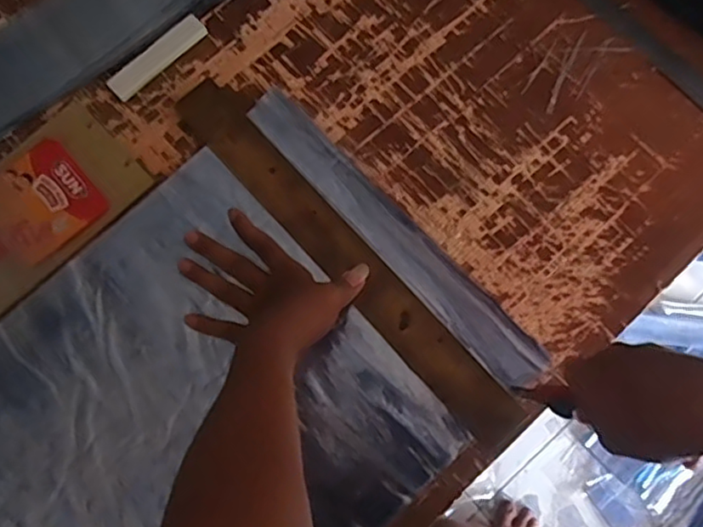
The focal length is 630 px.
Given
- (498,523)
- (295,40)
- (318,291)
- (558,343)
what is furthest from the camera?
(498,523)

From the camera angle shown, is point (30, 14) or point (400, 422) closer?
point (400, 422)

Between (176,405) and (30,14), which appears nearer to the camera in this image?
(176,405)

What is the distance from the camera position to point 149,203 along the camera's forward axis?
0.600 m

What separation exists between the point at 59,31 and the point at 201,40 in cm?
15.0

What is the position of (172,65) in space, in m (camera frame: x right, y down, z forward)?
(-0.185, -0.205, 0.646)

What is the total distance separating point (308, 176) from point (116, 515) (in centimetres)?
34.5

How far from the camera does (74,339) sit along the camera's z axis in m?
0.571

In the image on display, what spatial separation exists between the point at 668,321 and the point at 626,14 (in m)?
0.987

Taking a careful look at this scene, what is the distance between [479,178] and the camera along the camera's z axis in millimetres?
613

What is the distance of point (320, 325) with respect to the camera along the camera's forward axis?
1.623 ft

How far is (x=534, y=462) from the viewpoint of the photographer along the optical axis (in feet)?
4.584

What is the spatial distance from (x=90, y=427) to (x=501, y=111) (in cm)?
49.0

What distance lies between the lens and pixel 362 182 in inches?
23.68

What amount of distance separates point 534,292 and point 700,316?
1071 millimetres

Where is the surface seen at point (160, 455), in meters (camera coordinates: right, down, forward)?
(-0.166, 0.167, 0.545)

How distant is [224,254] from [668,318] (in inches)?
47.96

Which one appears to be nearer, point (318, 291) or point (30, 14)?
point (318, 291)

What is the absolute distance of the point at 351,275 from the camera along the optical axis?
0.569 m

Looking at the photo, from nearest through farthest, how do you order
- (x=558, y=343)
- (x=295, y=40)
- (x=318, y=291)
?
(x=318, y=291), (x=558, y=343), (x=295, y=40)

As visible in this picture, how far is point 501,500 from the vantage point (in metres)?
1.367

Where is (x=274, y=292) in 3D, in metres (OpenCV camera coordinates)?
(-0.069, 0.026, 0.563)

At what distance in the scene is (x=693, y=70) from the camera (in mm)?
628
